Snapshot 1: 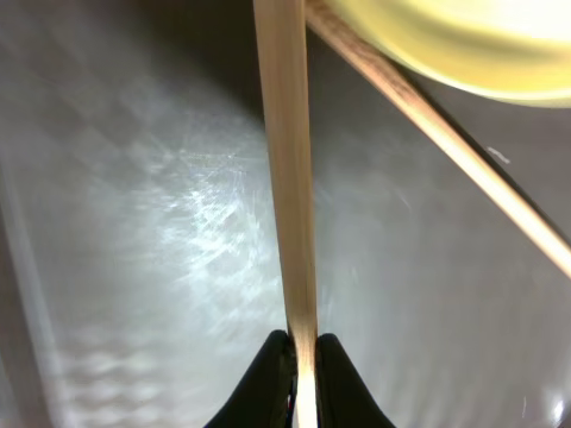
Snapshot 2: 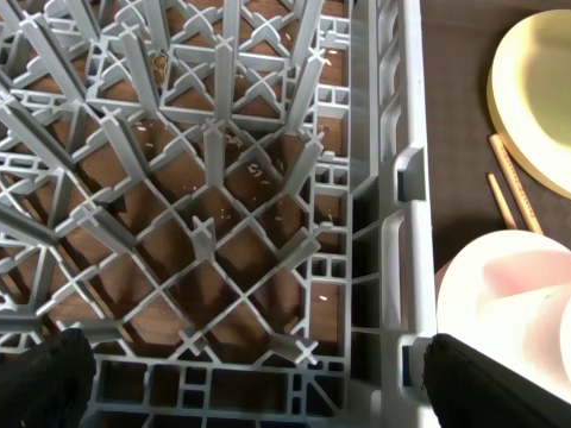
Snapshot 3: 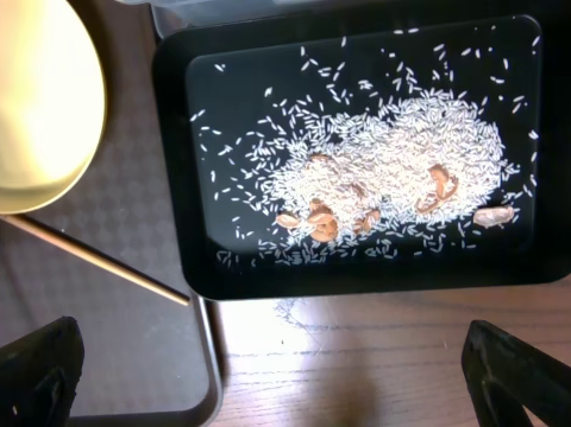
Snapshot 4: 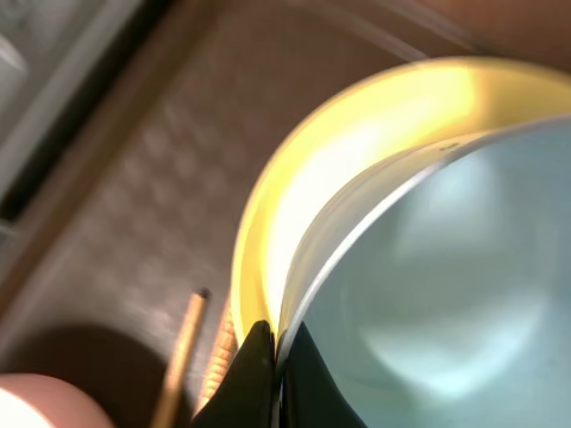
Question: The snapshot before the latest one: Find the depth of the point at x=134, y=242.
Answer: Approximately 314 millimetres.

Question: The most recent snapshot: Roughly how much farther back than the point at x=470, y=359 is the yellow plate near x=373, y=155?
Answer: Approximately 31 millimetres.

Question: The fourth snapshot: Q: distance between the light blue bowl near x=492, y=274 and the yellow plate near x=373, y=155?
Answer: Approximately 68 millimetres.

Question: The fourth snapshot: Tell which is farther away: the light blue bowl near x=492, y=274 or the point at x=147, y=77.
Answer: The point at x=147, y=77 is the farther one.

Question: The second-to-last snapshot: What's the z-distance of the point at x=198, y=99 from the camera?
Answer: It's roughly 287 millimetres from the lens.

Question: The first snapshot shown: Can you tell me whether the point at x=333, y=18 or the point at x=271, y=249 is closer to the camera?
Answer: The point at x=333, y=18 is nearer.

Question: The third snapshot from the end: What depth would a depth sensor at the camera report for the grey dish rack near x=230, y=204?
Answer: Close to 274 millimetres.

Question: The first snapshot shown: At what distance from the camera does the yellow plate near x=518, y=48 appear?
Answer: Looks like 121 millimetres.

